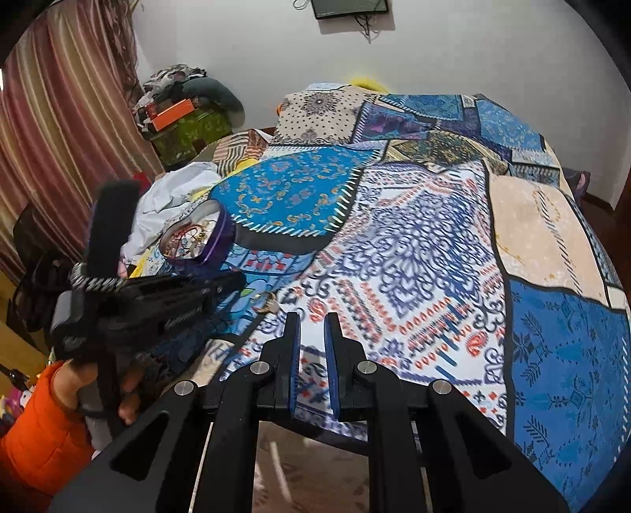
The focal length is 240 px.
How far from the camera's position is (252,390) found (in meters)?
0.07

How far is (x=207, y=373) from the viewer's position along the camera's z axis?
0.454 ft

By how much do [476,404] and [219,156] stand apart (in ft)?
3.93

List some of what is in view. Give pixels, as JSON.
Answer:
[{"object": "striped curtain", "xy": [59, 138]}]

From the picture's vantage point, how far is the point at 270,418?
0.07m

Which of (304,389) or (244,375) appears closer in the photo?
(244,375)

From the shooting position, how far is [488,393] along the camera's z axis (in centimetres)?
9.2

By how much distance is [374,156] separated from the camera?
1.270 feet

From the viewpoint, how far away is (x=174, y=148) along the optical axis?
1371 mm

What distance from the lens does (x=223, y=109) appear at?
1460mm

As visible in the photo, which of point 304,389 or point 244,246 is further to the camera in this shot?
point 244,246

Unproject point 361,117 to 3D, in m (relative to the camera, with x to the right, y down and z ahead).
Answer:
(0.137, -0.370, 0.537)

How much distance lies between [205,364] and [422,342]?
0.14 m

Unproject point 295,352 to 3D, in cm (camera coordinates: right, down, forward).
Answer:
(-0.5, 3.6, 9.1)

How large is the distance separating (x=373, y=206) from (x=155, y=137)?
5.669 ft

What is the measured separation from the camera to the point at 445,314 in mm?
134

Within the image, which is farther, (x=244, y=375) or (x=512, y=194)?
(x=512, y=194)

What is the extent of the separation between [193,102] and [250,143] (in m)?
0.73
